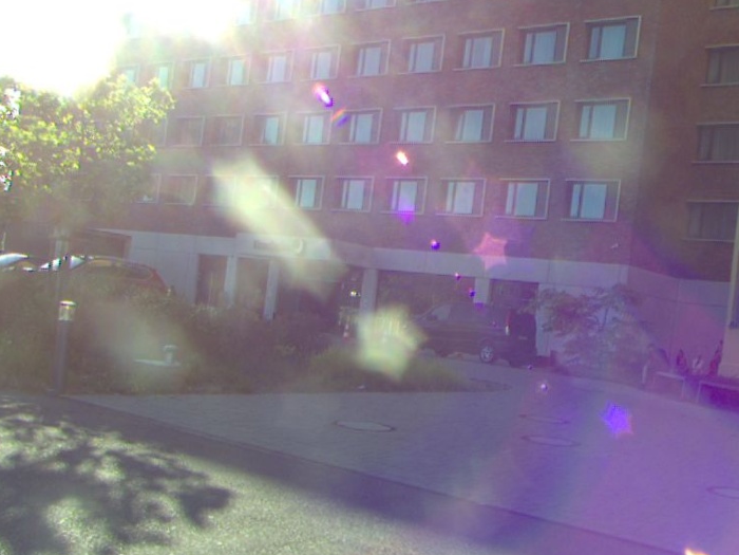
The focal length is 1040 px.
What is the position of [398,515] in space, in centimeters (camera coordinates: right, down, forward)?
(23, 174, 787)

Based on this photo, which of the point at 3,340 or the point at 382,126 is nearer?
the point at 3,340

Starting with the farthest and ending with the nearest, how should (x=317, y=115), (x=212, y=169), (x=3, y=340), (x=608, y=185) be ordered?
(x=212, y=169)
(x=317, y=115)
(x=608, y=185)
(x=3, y=340)

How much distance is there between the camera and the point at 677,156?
3998cm

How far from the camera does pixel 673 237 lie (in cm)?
4024

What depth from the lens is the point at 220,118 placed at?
186 ft

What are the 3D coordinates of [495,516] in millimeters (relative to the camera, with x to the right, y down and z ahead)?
(1020, 1851, 8258)

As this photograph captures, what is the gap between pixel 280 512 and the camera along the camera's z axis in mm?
7554

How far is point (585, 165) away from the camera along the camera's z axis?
40.1 meters

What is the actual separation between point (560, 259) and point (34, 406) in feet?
101

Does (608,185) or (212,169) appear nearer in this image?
(608,185)

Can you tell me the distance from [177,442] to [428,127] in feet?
121

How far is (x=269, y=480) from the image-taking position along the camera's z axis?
28.8ft

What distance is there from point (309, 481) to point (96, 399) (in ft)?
15.4

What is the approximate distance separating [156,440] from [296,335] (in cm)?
633

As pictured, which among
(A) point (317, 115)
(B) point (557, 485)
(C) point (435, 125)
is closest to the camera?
(B) point (557, 485)

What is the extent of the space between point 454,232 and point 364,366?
27.3 m

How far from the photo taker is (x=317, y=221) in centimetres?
5035

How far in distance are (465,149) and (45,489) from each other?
38.1 m

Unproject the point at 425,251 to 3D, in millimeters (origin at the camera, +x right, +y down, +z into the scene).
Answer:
(2509, -1068, 45281)

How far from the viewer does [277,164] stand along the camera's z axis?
52.8 m

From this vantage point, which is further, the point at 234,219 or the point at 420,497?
the point at 234,219

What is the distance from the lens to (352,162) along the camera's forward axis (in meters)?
49.1
